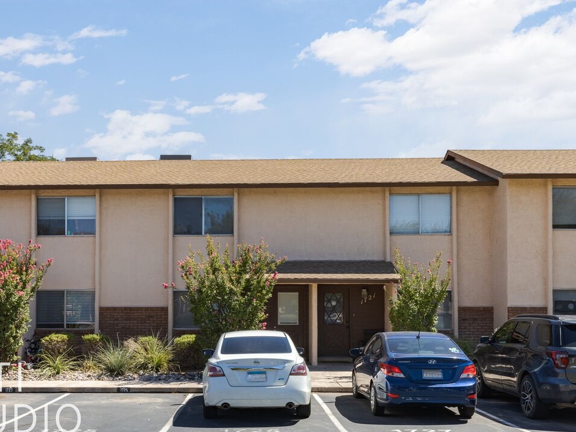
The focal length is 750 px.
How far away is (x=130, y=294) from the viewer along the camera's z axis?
20.1 metres

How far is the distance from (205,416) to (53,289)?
9.85 m

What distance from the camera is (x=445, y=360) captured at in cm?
1152

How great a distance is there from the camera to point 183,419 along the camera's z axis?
11834mm

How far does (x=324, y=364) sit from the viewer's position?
19324 millimetres

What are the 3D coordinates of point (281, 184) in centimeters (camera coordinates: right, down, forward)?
(-16, -82, 1974)

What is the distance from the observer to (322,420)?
1168 cm

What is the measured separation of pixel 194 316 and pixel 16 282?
419 cm

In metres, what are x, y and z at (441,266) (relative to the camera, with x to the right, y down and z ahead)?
(4.14, 1.37, 20.16)

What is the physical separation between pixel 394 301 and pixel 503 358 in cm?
492

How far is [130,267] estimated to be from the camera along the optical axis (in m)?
20.1

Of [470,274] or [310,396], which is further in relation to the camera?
[470,274]

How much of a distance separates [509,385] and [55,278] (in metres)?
12.5

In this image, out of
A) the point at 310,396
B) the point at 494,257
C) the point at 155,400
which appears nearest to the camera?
the point at 310,396

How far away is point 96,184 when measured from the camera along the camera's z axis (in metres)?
19.8

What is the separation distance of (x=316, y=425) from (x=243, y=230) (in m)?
9.54

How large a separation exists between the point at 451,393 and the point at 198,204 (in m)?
10.7

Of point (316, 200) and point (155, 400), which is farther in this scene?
point (316, 200)

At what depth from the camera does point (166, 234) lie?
2012 centimetres

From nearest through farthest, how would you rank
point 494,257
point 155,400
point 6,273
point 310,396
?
point 310,396 < point 155,400 < point 6,273 < point 494,257

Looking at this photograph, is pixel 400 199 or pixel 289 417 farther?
pixel 400 199

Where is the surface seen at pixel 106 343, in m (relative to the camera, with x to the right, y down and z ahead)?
(-4.52, 3.18, 18.55)

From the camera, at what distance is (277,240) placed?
20241mm
